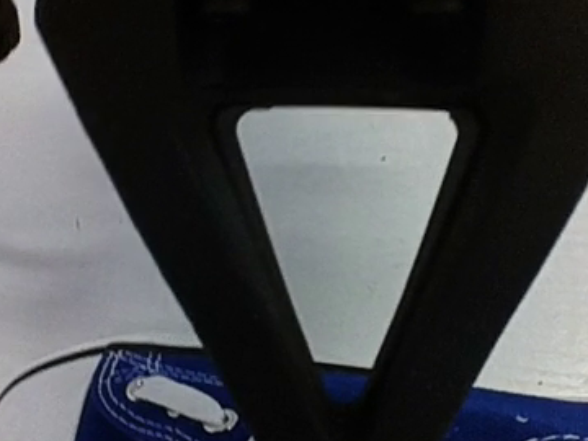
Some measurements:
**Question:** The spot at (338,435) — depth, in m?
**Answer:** 0.071

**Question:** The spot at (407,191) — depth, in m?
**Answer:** 0.202

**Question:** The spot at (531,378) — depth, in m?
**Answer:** 0.163

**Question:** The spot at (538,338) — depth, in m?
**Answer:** 0.168

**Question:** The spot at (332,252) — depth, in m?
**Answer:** 0.202

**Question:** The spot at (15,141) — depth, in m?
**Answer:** 0.280

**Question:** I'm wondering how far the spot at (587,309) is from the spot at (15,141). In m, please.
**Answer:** 0.286

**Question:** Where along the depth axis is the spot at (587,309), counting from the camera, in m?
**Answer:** 0.166

